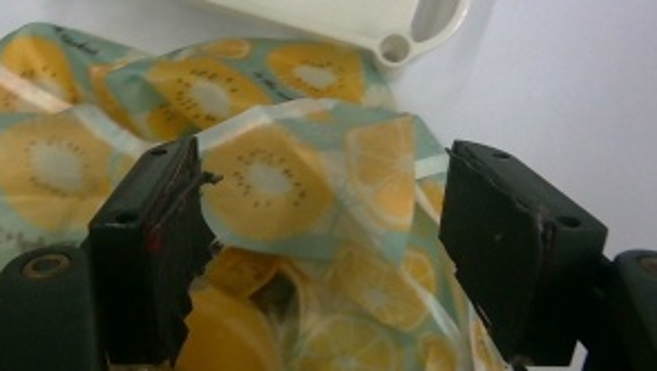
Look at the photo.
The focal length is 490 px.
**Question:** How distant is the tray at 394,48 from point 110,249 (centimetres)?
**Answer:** Roughly 17.0 centimetres.

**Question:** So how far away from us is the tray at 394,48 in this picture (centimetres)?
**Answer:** Approximately 21.2 centimetres.

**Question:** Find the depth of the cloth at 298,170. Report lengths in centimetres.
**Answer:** It's about 17.2 centimetres away.

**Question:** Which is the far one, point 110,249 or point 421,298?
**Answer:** Point 421,298 is further.

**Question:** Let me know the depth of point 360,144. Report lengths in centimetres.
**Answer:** It's about 17.6 centimetres away.

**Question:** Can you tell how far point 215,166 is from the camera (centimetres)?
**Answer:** That's 17.3 centimetres.

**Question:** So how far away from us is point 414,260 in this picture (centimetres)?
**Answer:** Approximately 20.5 centimetres.

